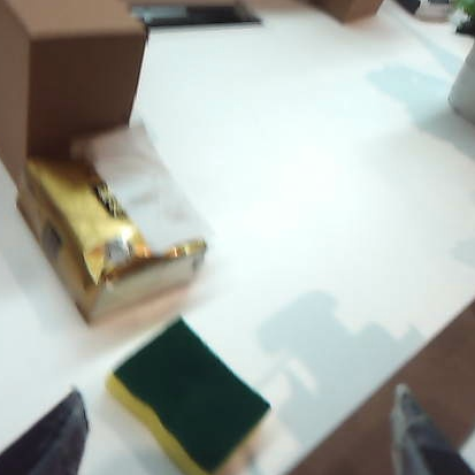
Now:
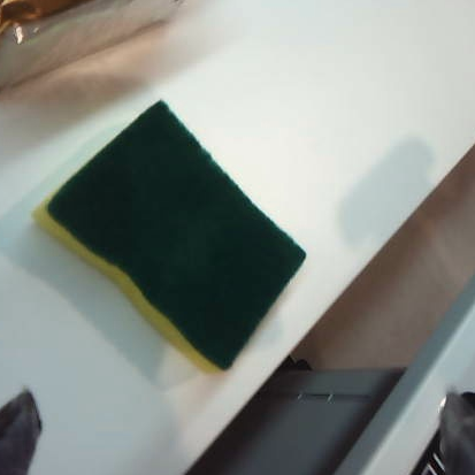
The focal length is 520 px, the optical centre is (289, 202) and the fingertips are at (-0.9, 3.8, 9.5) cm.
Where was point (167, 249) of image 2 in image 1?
[178, 398]
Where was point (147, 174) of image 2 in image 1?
[171, 357]
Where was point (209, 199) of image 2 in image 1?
[207, 372]
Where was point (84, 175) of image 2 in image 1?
[136, 357]
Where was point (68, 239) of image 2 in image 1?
[123, 392]
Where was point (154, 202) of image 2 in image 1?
[174, 373]
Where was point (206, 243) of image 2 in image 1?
[203, 396]
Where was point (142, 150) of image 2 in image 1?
[168, 343]
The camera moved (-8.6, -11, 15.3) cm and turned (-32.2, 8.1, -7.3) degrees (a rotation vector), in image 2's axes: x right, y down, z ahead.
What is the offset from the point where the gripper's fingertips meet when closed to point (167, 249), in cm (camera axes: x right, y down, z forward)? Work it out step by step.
In image 1: (178, 398)
Lens distortion: small
Without the rotation = (178, 398) rotated by (32.2, -8.1, 7.3) degrees = (97, 77)
Parallax in y = 77 - 249 = -172 px
Pixels from centre = 77 - 202 = -125 px
Depth = (focal length × move down - pixels from centre × move ahead) / parallax = (520 × (-11) - (-125) × 15.3) / (-172) = (-5720 - (-1912.5)) / (-172) = -3807.5 / (-172) = 22.1 cm
Right of the camera = (x - centre x) × depth / focal length = (167 - 289) × 22.1 / 520 = -5.2 cm
Down from the camera = (y - centre y) × depth / focal length = (249 - 202) × 22.1 / 520 = 2.0 cm
Offset = (right, down, depth) - fingertips = (-5.2, 2.0, 22.1) - (-0.9, 3.8, 9.5) = (-4.3, -1.8, 12.6) cm
Between the fingers? no
